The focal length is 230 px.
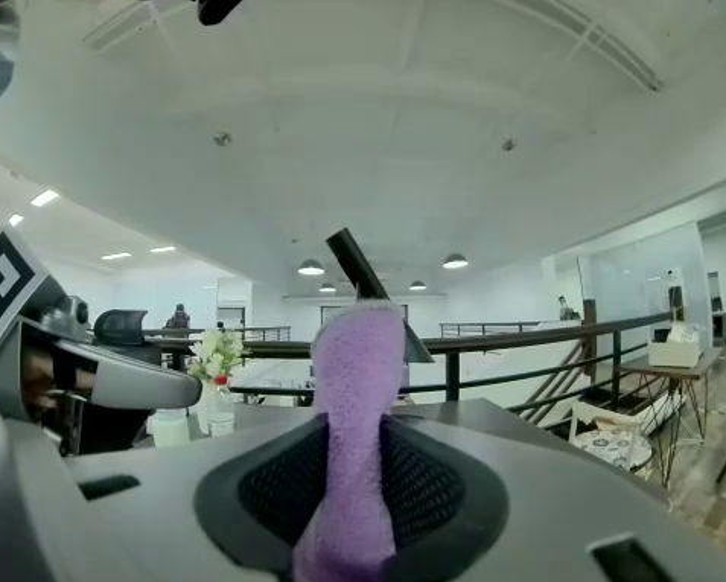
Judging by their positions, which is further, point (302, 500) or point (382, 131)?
point (382, 131)

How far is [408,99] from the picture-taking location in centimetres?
218.2

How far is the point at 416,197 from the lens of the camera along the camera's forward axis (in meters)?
3.918

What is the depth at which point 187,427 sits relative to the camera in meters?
0.396

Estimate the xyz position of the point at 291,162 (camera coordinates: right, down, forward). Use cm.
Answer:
(-102.1, -187.0, 300.6)

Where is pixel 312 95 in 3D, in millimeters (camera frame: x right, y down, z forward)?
(-540, -2179, 2086)

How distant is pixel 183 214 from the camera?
2.547 metres

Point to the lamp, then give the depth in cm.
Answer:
[356, 264], 37.9 cm

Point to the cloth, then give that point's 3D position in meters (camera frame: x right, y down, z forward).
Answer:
(356, 418), at (-0.002, 0.053, 0.088)

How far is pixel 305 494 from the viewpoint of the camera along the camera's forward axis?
0.239ft

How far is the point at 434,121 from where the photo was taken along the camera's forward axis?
8.004 feet

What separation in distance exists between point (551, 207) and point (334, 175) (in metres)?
3.455

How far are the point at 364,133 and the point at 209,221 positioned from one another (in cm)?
260.5

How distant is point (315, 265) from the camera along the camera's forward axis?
165.94 inches

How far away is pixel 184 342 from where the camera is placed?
0.965 m

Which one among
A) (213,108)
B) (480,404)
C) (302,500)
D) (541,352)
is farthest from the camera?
(541,352)

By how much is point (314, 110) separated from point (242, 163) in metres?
1.318

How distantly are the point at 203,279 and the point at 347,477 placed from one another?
6.581 metres

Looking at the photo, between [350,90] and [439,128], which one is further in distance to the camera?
[439,128]
